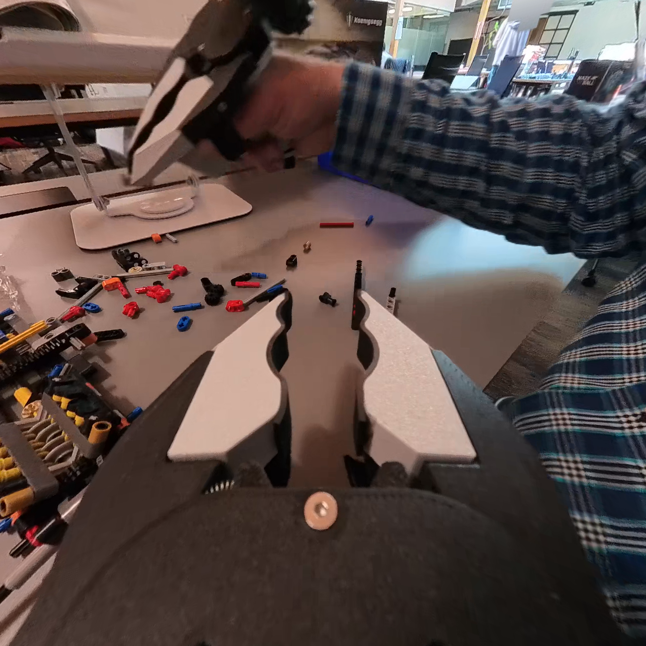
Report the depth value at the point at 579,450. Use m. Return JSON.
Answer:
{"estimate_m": 0.120}
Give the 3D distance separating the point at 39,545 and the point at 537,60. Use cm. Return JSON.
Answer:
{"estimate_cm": 712.2}
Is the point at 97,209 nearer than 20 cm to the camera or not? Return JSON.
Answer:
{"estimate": false}
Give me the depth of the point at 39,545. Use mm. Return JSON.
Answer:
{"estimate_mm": 109}
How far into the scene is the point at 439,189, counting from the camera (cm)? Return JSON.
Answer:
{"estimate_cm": 26.3}
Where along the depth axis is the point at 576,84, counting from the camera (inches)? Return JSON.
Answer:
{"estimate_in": 67.4}
